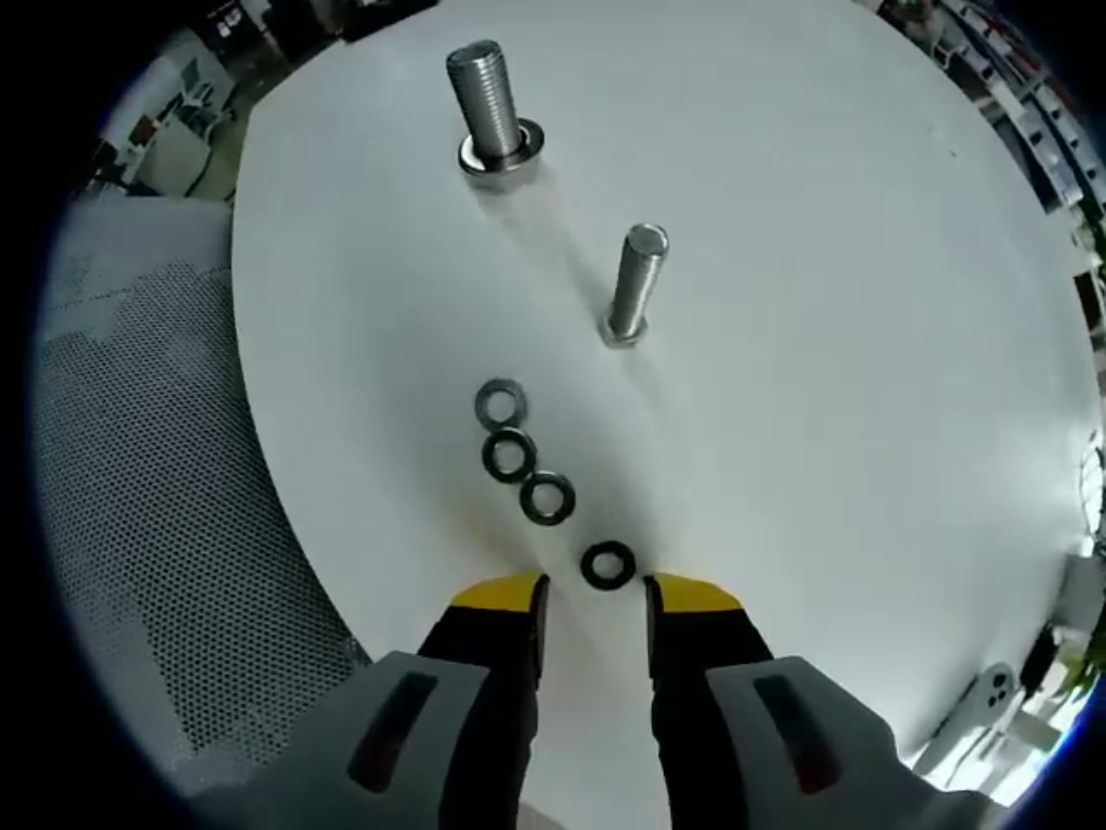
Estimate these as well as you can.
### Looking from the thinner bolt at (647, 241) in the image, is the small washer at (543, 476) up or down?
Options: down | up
down

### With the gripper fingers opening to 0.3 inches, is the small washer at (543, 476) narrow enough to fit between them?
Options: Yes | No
No

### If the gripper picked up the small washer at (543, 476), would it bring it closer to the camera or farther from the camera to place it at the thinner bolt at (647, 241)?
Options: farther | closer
closer

